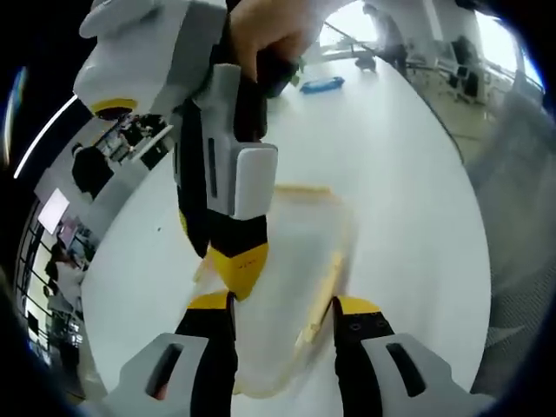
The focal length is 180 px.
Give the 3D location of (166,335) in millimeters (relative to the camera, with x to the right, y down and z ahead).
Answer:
(-49, 53, 52)

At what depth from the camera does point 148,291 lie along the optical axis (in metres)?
0.252

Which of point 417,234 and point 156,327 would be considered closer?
point 417,234

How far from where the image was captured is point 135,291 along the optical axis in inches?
10.43

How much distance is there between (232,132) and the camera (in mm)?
64

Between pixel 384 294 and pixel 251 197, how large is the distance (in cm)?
15.4

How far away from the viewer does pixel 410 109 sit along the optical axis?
32.2cm

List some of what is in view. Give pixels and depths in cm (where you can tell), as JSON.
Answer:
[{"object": "clear rectangular plastic food container", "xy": [295, 287]}, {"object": "long yellow latch", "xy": [323, 282], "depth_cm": 17.2}, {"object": "round white worktop", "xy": [408, 217], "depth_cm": 18.0}]

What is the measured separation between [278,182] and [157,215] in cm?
36.0

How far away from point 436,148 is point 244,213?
0.336 metres

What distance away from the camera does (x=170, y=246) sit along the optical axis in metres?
0.308

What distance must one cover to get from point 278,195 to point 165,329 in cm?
28.0

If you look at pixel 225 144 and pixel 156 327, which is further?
pixel 156 327

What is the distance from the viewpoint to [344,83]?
591mm

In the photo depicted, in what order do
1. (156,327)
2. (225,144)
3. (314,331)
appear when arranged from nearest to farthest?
(225,144) < (314,331) < (156,327)

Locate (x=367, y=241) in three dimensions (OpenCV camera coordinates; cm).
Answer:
(9.2, 3.3, 18.5)

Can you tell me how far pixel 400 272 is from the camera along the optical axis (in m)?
0.149

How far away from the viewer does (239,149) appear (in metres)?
0.066
